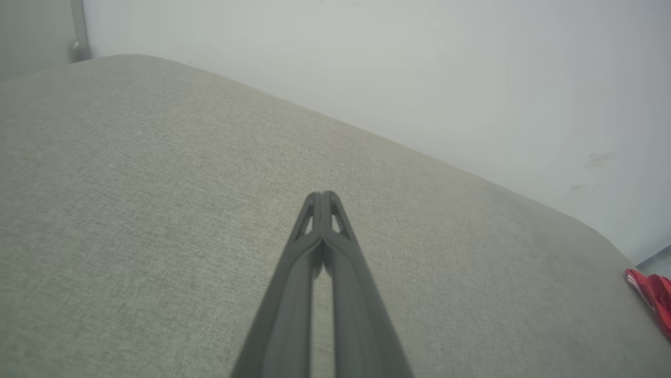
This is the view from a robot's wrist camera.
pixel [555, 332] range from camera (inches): 10.2
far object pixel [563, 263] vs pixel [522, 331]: pixel [563, 263]
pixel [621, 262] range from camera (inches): 18.1
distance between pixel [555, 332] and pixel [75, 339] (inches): 15.9
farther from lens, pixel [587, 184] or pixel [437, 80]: pixel [587, 184]
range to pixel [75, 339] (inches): 5.3
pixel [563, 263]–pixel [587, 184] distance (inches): 21.6
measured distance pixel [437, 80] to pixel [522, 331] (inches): 21.0
